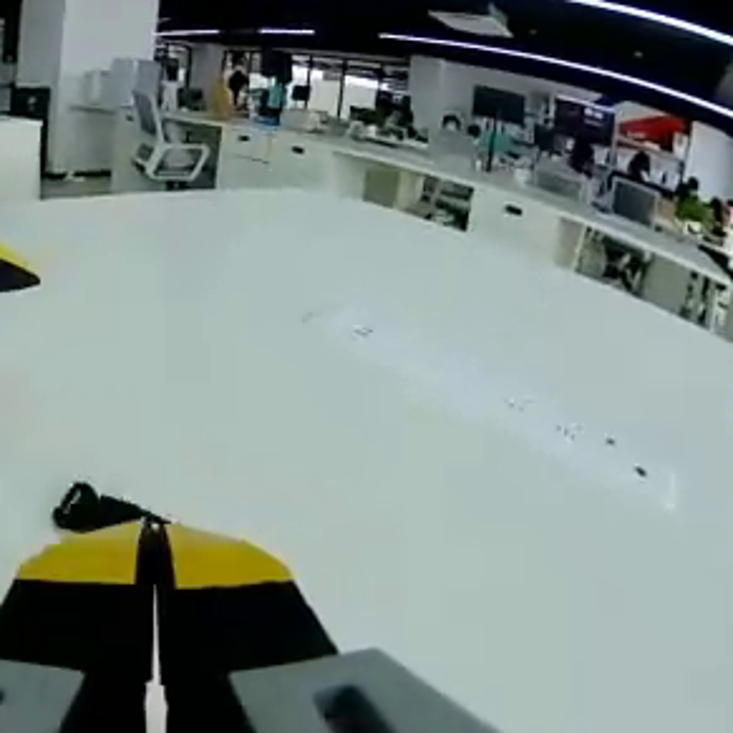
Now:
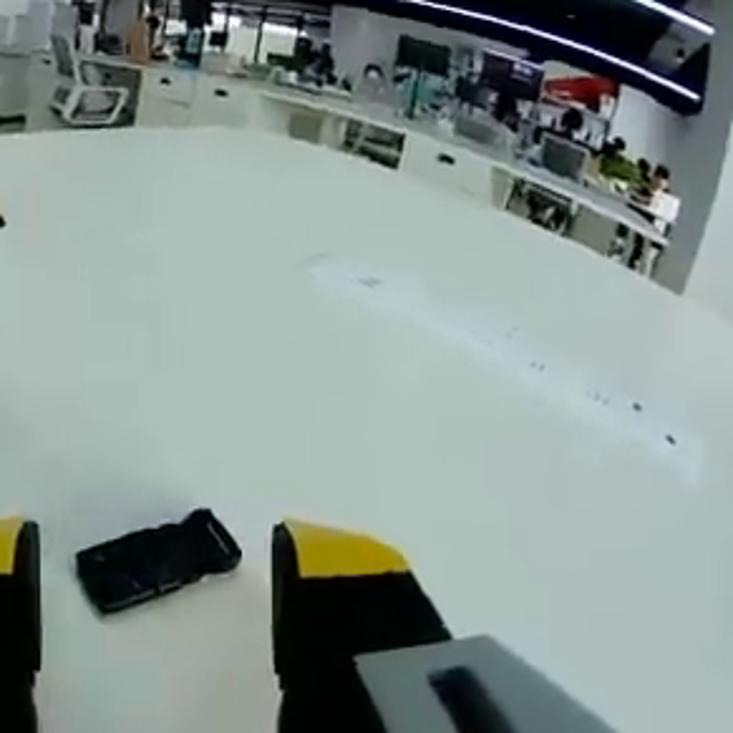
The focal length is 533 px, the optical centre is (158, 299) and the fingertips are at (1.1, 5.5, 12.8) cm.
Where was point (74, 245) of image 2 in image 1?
[112, 297]
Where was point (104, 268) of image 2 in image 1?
[132, 316]
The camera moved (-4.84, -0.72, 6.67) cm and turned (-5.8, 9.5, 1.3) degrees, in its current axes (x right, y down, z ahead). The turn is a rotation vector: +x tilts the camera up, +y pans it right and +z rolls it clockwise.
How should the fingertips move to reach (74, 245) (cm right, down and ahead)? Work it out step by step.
In image 1: (112, 297)
Lens distortion: small
Corrected for the turn = (112, 297) rotated by (5.8, -9.5, -1.3) degrees = (20, 244)
Shift in x = 20 - 74 = -54 px
Pixels from centre = 20 - 158 = -138 px
Depth = (focal length * move right - pixels from centre * move ahead) / shift = (533 * (-4.84) - (-138) * 6.67) / (-54) = (-2579.72 - (-920.46)) / (-54) = -1659.26 / (-54) = 30.7 cm
Right of the camera = (x - centre x) * depth / focal length = (74 - 158) * 30.7 / 533 = -4.8 cm
Down from the camera = (y - centre y) * depth / focal length = (245 - 299) * 30.7 / 533 = -3.1 cm
Offset = (right, down, depth) - fingertips = (-4.8, -3.1, 30.7) - (1.1, 5.5, 12.8) = (-5.9, -8.6, 17.9) cm
If I closed now, would that point be between the fingertips? no
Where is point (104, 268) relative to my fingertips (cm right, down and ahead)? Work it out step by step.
In image 1: (132, 316)
Lens distortion: small
Corrected for the turn = (132, 316) rotated by (5.8, -9.5, -1.3) degrees = (41, 263)
Shift in x = 41 - 104 = -63 px
Pixels from centre = 41 - 158 = -117 px
Depth = (focal length * move right - pixels from centre * move ahead) / shift = (533 * (-4.84) - (-117) * 6.67) / (-63) = (-2579.72 - (-780.39)) / (-63) = -1799.33 / (-63) = 28.6 cm
Right of the camera = (x - centre x) * depth / focal length = (104 - 158) * 28.6 / 533 = -2.9 cm
Down from the camera = (y - centre y) * depth / focal length = (268 - 299) * 28.6 / 533 = -1.7 cm
Offset = (right, down, depth) - fingertips = (-2.9, -1.7, 28.6) - (1.1, 5.5, 12.8) = (-4.0, -7.2, 15.8) cm
If I closed now, would that point be between the fingertips? no
